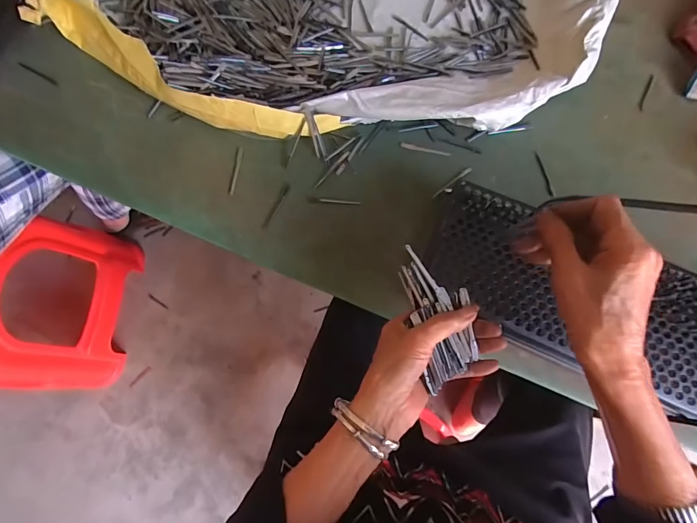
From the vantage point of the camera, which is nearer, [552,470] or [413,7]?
[552,470]

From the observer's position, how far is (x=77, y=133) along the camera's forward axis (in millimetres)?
520

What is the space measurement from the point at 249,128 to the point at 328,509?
1.412ft

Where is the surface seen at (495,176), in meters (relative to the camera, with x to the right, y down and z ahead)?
(0.201, -0.117, 0.512)

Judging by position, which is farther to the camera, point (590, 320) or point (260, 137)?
point (260, 137)

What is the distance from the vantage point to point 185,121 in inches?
20.24

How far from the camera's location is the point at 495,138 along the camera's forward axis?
1.699 feet

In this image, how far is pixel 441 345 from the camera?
0.342 meters

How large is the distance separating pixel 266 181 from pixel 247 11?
265 mm

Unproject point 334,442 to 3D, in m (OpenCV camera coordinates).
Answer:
(-0.012, 0.146, 0.302)

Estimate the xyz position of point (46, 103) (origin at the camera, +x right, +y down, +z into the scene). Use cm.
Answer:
(-42.4, -22.1, 52.7)

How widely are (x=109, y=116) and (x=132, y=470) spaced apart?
34.23 inches

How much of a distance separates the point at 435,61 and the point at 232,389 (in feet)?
2.820

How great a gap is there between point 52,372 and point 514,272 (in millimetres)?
930

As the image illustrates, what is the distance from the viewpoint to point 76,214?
1087 mm

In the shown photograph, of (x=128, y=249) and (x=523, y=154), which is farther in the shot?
(x=128, y=249)

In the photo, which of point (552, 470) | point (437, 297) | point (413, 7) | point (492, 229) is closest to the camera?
point (437, 297)

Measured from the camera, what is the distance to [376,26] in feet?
1.786

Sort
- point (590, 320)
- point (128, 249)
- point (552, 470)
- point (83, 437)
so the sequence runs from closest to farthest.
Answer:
point (590, 320) < point (552, 470) < point (83, 437) < point (128, 249)

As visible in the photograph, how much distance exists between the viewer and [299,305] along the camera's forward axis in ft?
3.406

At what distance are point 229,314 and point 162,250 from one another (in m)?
0.268

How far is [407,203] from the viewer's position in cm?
49.1

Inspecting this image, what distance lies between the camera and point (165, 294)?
3.461 ft
